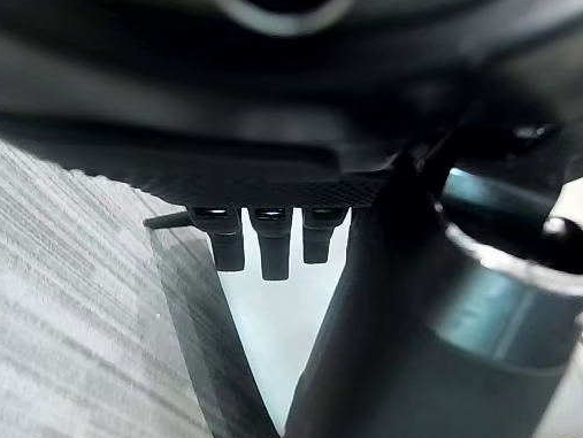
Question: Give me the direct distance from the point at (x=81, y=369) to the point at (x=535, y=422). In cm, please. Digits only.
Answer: 53.2

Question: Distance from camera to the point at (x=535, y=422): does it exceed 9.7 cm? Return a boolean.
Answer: False

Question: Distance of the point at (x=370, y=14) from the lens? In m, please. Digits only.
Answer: 0.048

